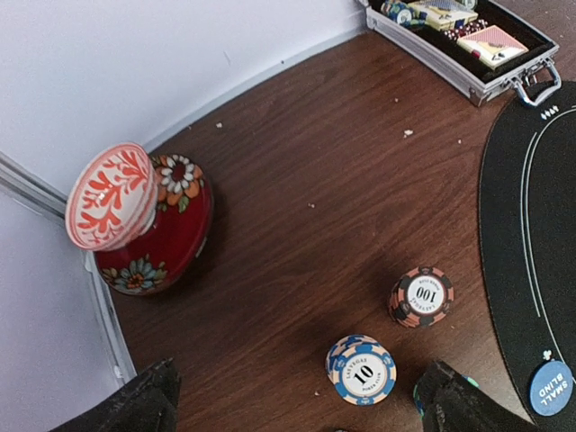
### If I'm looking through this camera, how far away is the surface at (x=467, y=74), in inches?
Roughly 10.5 in

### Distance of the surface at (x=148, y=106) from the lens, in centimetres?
Roughly 33.0 cm

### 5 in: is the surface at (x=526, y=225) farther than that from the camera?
Yep

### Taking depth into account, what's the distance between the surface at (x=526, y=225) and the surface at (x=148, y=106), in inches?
Roughly 17.2 in

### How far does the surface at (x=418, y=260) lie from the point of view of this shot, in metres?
Roughly 0.240 m

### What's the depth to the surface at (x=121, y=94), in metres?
Roughly 0.295 m

